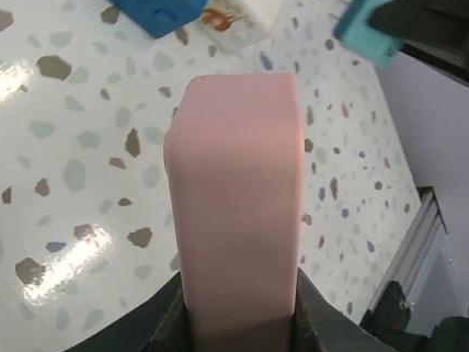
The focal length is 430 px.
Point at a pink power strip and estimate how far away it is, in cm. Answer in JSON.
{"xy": [235, 142], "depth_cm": 7.9}
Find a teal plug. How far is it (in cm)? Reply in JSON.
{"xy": [376, 46], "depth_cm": 30.2}
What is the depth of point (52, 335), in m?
0.264
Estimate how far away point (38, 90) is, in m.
0.265
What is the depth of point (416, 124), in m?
0.647
